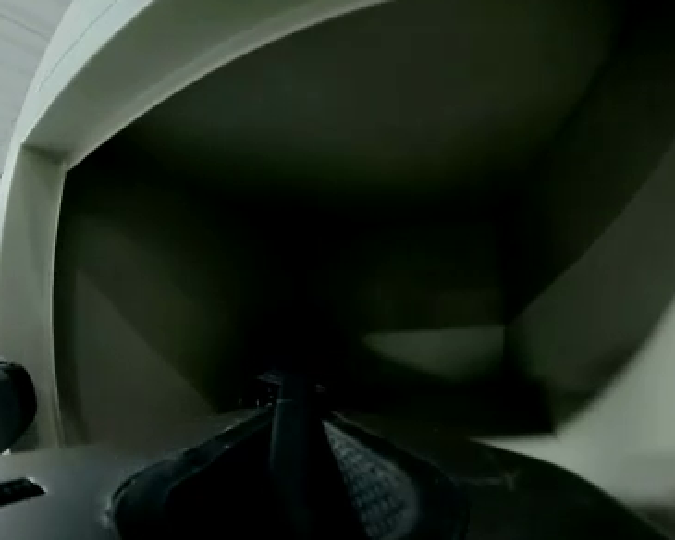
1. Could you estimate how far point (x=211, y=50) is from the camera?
Looks like 6.1 centimeters.
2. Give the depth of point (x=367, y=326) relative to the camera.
The camera is 41.6 centimeters from point (x=367, y=326).
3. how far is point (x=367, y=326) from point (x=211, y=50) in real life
About 39.2 centimeters, straight-line.
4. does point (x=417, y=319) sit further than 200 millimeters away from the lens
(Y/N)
Y.
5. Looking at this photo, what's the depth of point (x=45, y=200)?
It's about 8.3 centimeters away.
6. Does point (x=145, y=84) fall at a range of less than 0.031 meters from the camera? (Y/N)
N.
